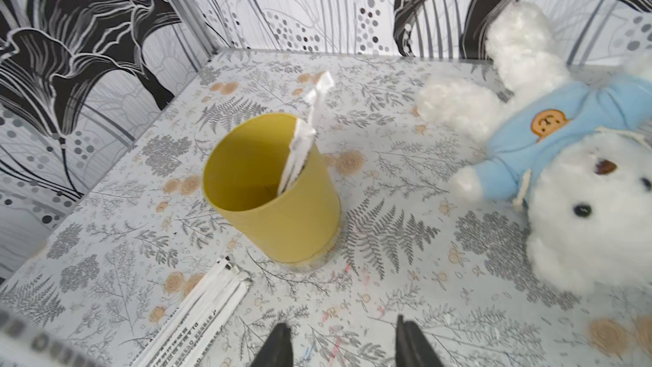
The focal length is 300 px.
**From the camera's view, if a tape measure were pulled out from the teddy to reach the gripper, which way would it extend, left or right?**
Left.

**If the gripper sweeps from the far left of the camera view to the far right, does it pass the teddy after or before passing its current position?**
After.

